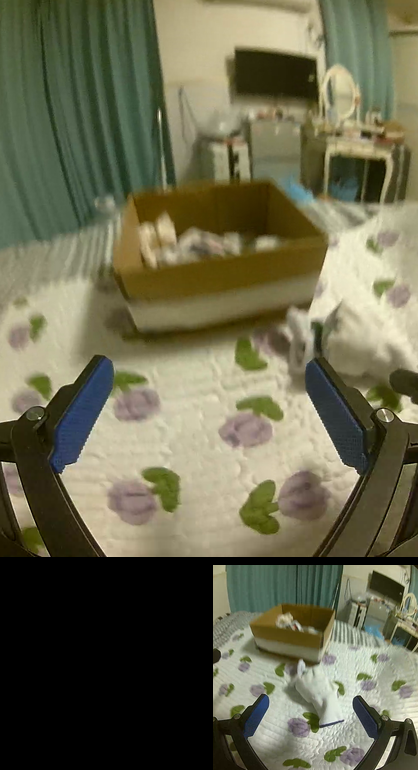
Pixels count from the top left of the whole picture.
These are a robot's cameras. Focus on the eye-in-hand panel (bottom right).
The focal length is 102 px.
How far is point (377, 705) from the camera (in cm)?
19.1
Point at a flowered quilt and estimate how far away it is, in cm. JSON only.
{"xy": [281, 742], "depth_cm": 15.4}
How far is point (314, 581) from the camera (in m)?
1.53
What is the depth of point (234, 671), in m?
0.26
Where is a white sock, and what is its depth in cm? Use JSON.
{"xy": [321, 697], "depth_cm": 18.5}
